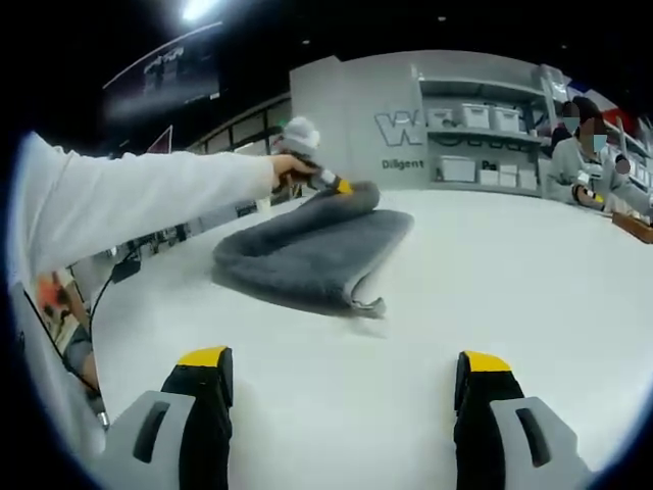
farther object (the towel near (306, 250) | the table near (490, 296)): the towel
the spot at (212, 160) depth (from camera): 24.6 cm
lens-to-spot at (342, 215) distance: 38.8 cm
